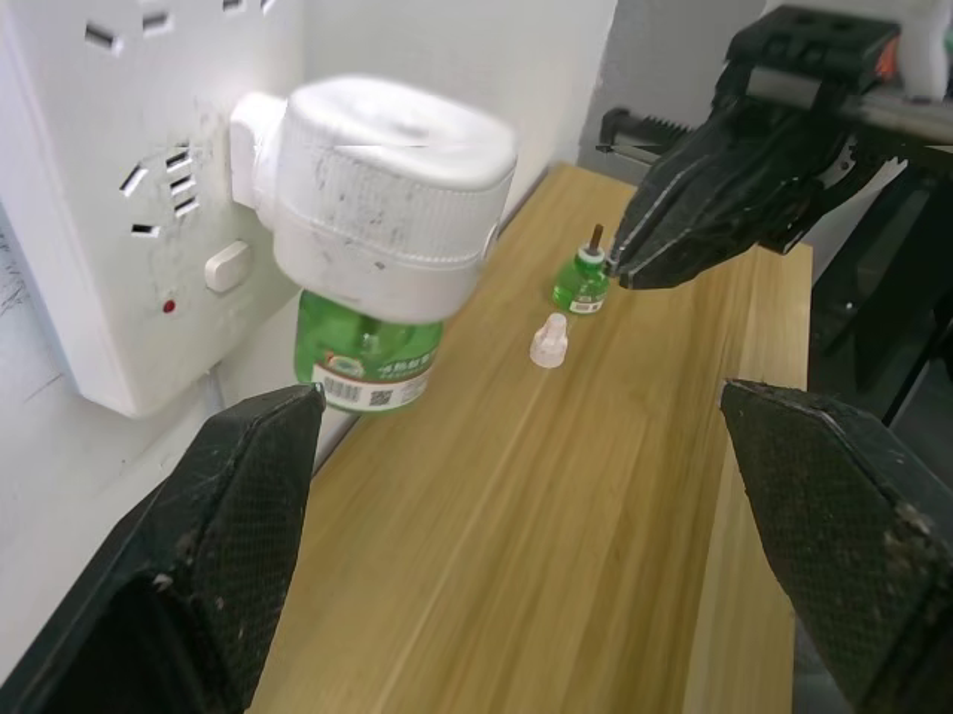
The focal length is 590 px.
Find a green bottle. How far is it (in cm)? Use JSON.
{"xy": [373, 363], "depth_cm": 16.2}
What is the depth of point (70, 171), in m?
0.117
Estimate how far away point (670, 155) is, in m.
0.151
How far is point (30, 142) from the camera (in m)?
0.109
